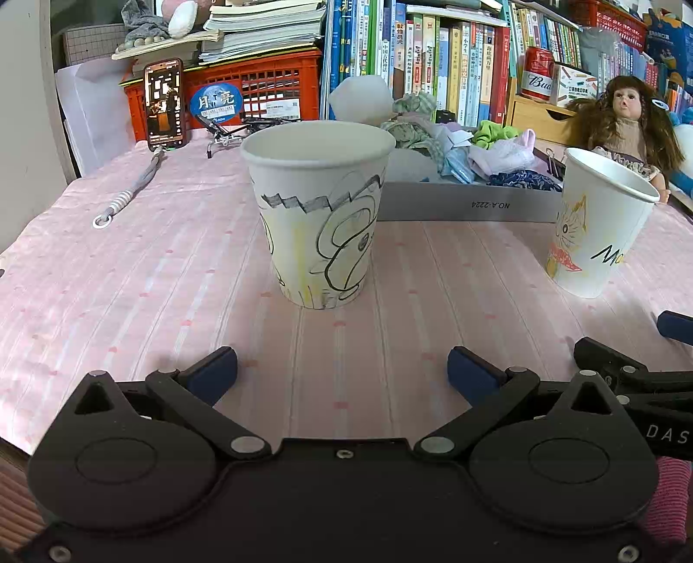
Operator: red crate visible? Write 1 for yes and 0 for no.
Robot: 1
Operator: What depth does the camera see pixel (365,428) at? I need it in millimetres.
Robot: ~126 millimeters
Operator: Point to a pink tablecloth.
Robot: (130,269)
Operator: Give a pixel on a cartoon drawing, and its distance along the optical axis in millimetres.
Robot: (348,249), 159 millimeters
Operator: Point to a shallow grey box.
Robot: (468,204)
